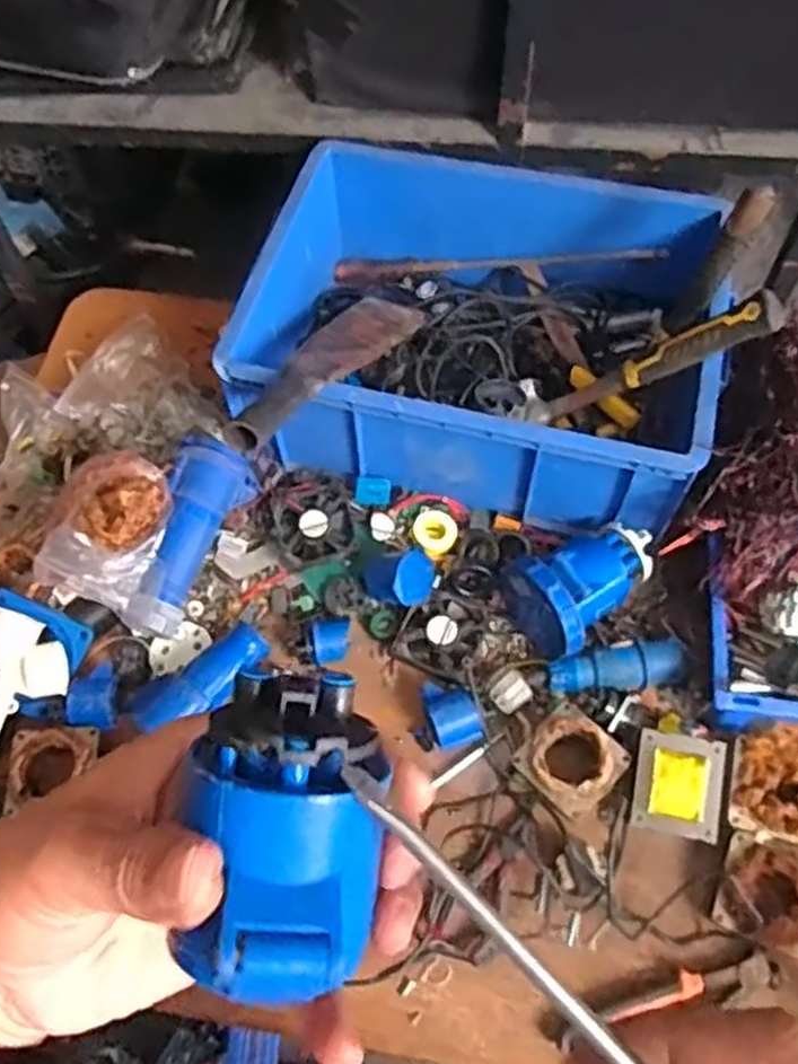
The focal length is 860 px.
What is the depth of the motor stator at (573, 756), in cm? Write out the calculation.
Endpoints: (535, 728), (609, 793)
Actual span ≈ 9.1 cm
Span in pixels = √((609 - 535)² + (793 - 728)²) = 98 px
Depth = focal length × actual span / span in pixels = 860 × 9.1 / 98 = 79.9 cm
